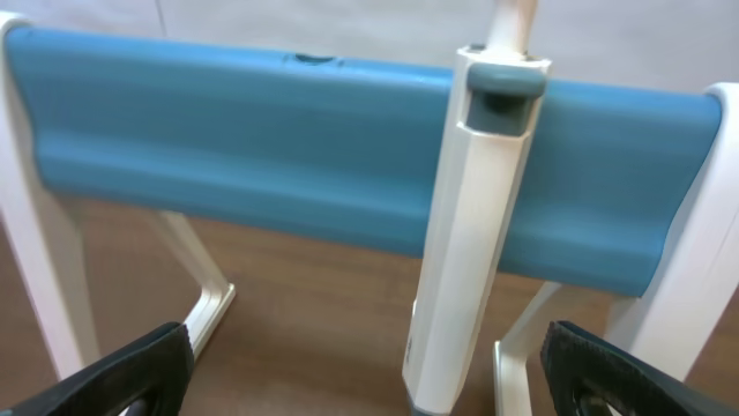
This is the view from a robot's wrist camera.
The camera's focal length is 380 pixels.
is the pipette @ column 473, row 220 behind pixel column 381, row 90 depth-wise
No
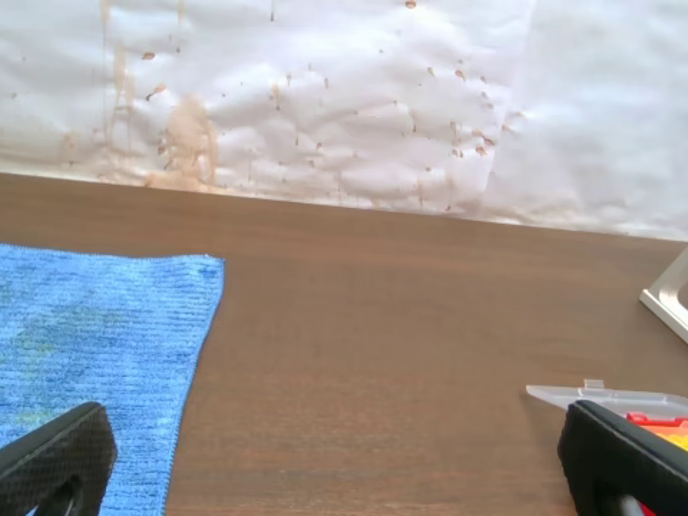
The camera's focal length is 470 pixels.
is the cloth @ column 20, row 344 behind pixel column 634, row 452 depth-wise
Yes
